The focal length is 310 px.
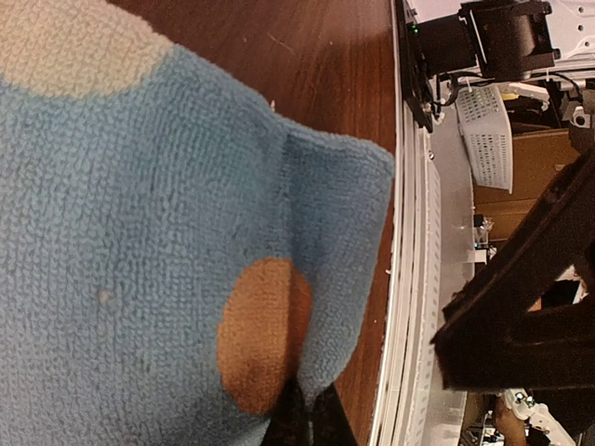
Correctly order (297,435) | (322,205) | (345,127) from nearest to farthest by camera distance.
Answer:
(297,435)
(322,205)
(345,127)

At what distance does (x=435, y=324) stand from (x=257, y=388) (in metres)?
0.244

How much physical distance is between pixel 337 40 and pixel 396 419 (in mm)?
249

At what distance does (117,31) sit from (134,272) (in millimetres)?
44

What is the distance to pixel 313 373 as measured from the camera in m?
0.082

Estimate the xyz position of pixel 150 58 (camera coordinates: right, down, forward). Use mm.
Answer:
(-29, -33, 47)

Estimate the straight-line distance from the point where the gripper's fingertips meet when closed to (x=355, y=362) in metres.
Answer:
0.057

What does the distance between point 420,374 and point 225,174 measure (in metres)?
0.236

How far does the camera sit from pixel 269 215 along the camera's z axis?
0.079 metres

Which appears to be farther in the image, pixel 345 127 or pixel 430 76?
pixel 430 76

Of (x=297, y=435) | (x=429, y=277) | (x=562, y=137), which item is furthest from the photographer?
(x=562, y=137)

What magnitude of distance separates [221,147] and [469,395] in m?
0.860

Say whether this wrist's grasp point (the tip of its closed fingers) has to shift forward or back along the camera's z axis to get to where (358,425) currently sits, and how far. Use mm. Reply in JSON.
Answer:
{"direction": "forward", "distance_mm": 52}

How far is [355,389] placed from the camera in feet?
0.468

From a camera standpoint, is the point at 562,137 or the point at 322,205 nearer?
the point at 322,205

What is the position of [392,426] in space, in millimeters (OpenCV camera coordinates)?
(62, 136, 186)

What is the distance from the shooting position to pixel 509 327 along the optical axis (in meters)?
0.057

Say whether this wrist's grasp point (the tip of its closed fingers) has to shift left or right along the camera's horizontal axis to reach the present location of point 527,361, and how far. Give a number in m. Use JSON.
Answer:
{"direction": "right", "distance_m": 0.048}

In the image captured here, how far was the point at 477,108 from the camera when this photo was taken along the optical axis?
1.812 feet

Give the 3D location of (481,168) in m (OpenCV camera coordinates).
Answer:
(0.435, -0.158, 0.679)

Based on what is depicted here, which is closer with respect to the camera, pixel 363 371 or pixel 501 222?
pixel 363 371

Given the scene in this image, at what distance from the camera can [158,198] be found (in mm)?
53

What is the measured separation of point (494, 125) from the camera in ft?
1.738

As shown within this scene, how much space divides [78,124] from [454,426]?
1.981ft

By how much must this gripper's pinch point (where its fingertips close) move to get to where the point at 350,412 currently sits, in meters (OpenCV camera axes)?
(0.021, 0.037, 0.045)

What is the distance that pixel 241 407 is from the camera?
7.0 cm

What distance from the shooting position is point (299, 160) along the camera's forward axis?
8.5 centimetres
